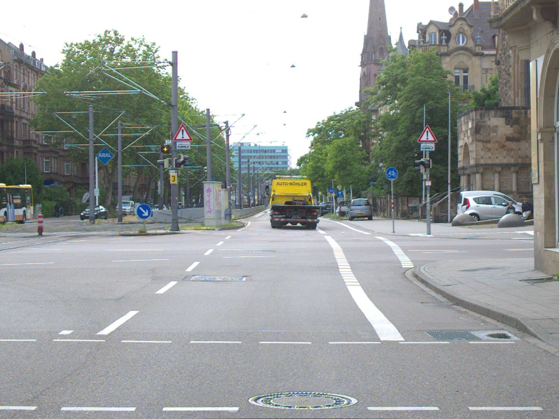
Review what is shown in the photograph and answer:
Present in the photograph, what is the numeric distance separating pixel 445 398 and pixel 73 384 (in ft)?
9.56

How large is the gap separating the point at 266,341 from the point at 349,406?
3969 millimetres

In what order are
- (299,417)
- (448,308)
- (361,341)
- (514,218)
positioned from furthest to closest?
(514,218) → (448,308) → (361,341) → (299,417)

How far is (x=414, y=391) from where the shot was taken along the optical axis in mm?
9308

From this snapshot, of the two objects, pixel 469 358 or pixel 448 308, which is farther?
pixel 448 308

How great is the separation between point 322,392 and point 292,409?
81 cm

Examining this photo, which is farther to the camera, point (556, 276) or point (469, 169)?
point (469, 169)

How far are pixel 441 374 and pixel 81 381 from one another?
2.97 metres

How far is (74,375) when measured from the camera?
984cm

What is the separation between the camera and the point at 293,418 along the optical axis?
7.96 metres

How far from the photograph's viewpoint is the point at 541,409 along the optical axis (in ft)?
27.7

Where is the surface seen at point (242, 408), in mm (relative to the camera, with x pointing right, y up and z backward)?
(-256, -1369, -8308)

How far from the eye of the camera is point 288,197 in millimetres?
66452

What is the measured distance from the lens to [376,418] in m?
7.99

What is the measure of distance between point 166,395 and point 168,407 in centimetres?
53

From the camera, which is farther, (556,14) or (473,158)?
(473,158)

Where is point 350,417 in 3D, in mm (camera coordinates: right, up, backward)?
(480, -1392, -8044)

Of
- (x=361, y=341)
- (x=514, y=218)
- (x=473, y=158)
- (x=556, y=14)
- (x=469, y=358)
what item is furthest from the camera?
(x=473, y=158)

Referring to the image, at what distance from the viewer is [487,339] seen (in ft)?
42.5

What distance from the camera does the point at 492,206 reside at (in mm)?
63830

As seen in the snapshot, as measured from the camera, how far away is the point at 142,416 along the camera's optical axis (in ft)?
26.7

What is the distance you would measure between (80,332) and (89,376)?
3339 mm

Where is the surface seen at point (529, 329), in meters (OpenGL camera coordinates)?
(2.81, -1.34, -13.43)
